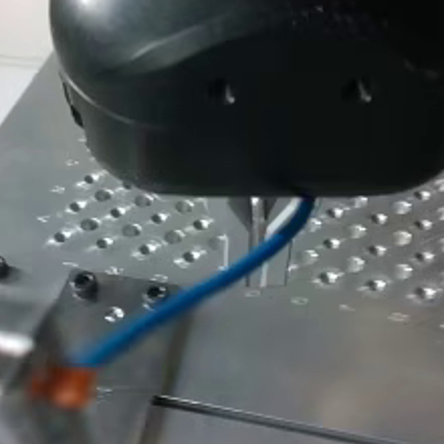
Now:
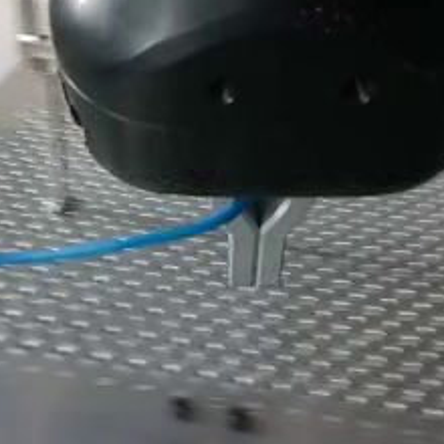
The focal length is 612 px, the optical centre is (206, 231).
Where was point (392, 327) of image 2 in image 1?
out of view
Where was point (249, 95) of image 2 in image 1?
on the gripper
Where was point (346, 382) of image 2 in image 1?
out of view
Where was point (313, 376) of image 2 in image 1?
out of view
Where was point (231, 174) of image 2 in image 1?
on the gripper
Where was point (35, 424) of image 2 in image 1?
[331, 372]
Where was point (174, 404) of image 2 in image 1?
out of view
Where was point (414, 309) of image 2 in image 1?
out of view
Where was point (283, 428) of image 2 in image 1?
out of view
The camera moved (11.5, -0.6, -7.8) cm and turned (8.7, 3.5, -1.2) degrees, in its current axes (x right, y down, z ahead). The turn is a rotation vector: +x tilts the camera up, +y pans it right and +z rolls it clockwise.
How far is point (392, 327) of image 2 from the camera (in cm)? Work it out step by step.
Match in image 1: out of view, so can't triangulate
Depth ≈ 36.4 cm
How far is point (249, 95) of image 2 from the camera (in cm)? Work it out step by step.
Match in image 1: it moves with the camera, so can't triangulate
Depth ≈ 8.0 cm
